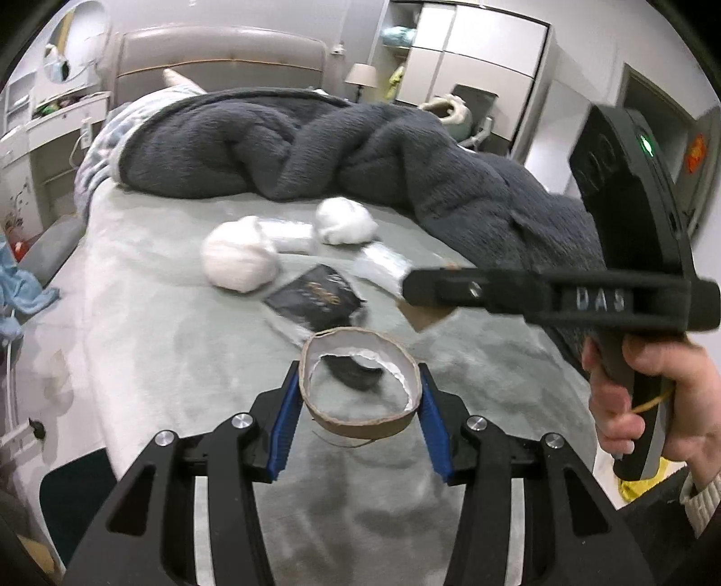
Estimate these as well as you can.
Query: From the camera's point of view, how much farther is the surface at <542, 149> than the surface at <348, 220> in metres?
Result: 1.391 metres.
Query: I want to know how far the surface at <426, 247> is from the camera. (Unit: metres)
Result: 0.352 metres.
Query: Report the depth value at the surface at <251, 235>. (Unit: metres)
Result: 0.205 metres.
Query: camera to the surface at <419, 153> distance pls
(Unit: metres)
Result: 0.327 metres.
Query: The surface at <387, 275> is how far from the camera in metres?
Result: 0.245 metres.
